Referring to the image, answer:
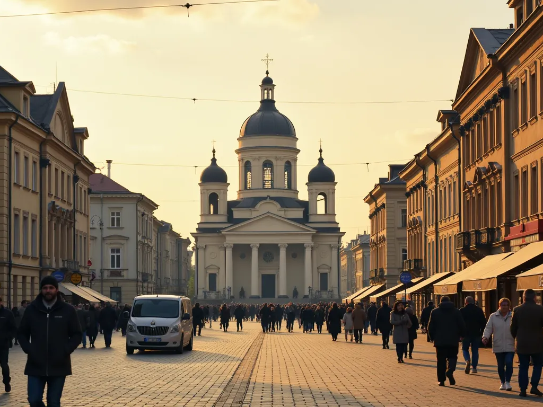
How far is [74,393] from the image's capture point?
17.8 metres

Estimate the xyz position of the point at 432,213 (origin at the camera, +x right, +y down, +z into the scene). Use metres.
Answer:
(8.99, 0.55, 63.93)

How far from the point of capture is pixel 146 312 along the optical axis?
3254cm

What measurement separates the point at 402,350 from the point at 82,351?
35.7ft

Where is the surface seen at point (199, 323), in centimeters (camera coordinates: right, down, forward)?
(-321, 534, 5117)

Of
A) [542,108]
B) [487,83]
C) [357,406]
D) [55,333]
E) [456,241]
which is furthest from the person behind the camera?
[456,241]

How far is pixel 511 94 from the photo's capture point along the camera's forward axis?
1488 inches

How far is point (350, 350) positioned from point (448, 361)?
1538cm

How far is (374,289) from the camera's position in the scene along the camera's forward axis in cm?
7373

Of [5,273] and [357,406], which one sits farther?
[5,273]

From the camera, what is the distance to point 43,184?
56.1m

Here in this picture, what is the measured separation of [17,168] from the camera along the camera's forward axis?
51.2 m

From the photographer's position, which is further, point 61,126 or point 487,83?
point 61,126

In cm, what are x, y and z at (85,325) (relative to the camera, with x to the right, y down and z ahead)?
(-555, 363, 3416)

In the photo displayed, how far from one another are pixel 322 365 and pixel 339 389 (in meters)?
7.83

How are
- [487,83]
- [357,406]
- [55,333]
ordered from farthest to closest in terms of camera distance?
[487,83] → [357,406] → [55,333]

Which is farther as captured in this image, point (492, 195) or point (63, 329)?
point (492, 195)

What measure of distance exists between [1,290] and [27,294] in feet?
16.8

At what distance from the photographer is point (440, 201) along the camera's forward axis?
2388 inches

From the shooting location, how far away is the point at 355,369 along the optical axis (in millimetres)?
24667

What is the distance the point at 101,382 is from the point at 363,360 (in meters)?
9.99

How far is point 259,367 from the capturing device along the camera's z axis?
1005 inches

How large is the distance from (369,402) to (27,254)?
3908 cm
